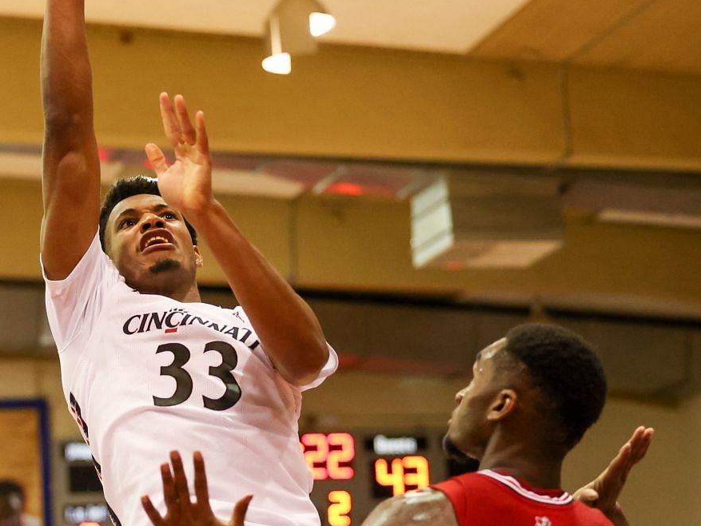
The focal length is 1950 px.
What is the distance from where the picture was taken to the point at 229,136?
1280cm

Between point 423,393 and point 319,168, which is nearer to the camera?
point 319,168

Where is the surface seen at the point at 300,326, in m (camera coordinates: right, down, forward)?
(-0.10, 0.13, 3.97)

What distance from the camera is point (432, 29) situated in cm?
1295

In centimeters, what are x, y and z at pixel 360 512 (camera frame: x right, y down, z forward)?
(7, 178, 1399)

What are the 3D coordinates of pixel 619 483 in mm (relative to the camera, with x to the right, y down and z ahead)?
(547, 449, 4037)

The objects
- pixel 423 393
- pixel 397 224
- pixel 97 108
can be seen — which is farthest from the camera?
pixel 423 393

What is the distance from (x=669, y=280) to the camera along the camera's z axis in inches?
684

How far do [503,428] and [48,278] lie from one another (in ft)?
3.96

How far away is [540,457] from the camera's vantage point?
3.61 metres

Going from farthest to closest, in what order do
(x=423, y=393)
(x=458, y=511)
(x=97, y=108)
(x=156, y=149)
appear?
1. (x=423, y=393)
2. (x=97, y=108)
3. (x=156, y=149)
4. (x=458, y=511)

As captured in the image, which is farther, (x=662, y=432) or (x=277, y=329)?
(x=662, y=432)

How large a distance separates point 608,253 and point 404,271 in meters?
1.80

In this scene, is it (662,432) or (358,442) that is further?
(662,432)

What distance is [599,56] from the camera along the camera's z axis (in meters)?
13.5

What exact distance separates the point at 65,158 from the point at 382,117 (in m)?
9.09

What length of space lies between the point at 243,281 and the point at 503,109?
9671 millimetres

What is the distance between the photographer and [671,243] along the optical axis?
1748cm

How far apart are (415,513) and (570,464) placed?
17.2 m

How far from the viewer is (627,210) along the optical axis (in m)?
15.2

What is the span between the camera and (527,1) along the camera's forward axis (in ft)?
40.9

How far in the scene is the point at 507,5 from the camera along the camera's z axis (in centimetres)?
1257

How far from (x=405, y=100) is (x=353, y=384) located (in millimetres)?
8227
